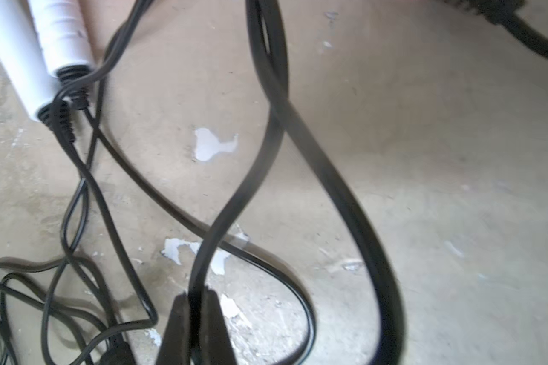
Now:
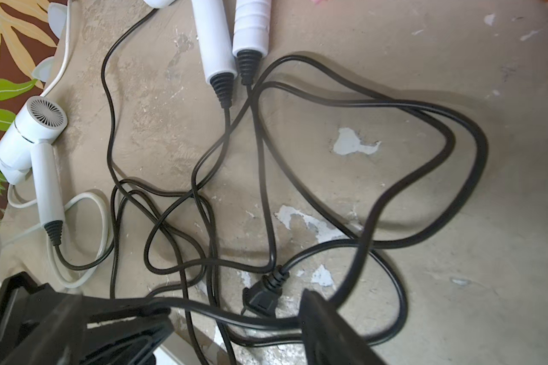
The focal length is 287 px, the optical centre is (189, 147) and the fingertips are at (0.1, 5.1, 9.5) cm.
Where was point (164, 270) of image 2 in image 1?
out of view
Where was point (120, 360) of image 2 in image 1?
out of view
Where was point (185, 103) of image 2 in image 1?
[29, 148]
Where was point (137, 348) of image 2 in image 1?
out of view
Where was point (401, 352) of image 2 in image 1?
[323, 362]
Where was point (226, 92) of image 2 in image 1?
[65, 124]
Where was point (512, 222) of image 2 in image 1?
[378, 185]
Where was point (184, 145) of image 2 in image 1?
[45, 201]
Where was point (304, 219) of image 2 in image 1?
[191, 248]
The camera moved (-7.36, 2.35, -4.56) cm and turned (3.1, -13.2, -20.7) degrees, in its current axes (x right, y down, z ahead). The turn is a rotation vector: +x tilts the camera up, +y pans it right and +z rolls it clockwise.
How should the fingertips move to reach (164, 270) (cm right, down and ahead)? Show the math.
In image 1: out of view, so can't triangulate
Estimated depth ≈ 28.6 cm
Right of the camera ≈ -2.5 cm
Down from the camera ≈ 11.4 cm
Offset = (right, down, depth) - fingertips = (-2.5, 11.4, 28.6) - (0.1, 5.1, 9.5) = (-2.6, 6.3, 19.1) cm
Is that point where the fingertips would close? no
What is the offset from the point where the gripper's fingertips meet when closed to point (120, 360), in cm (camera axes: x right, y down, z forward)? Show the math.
In image 1: out of view, so can't triangulate
Estimated depth ≈ 16.7 cm
Right of the camera ≈ -4.0 cm
Down from the camera ≈ 11.5 cm
Offset = (right, down, depth) - fingertips = (-4.0, 11.5, 16.7) - (0.1, 5.1, 9.5) = (-4.1, 6.4, 7.2) cm
Is that point where the fingertips would close? no
